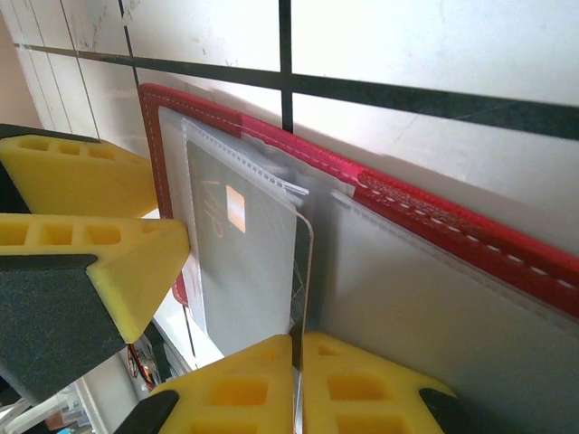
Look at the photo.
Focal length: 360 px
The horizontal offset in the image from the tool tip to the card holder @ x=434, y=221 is 2.2 cm to the right.
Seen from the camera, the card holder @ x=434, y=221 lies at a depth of 5.8 cm.
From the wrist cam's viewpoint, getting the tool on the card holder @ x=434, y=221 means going up.
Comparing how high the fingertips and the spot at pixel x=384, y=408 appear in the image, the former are higher.
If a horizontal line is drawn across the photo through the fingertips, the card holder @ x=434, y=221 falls above it.
